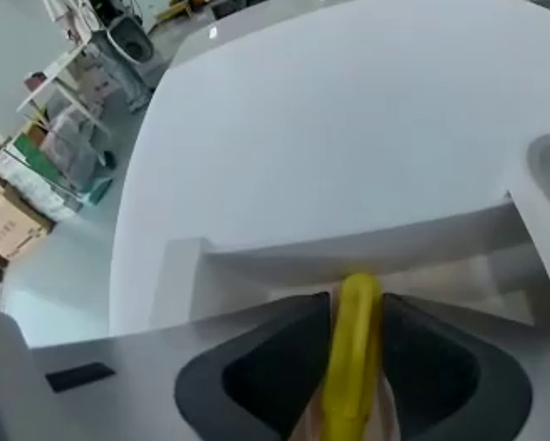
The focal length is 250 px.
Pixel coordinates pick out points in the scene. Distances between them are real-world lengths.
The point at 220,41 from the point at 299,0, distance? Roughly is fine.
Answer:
~19 centimeters
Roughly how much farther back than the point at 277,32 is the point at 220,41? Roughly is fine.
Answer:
~8 centimeters
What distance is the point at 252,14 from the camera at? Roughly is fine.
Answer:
~48 centimeters
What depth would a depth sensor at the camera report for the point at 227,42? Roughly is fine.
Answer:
~42 centimeters
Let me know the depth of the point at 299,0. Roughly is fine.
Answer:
~43 centimeters
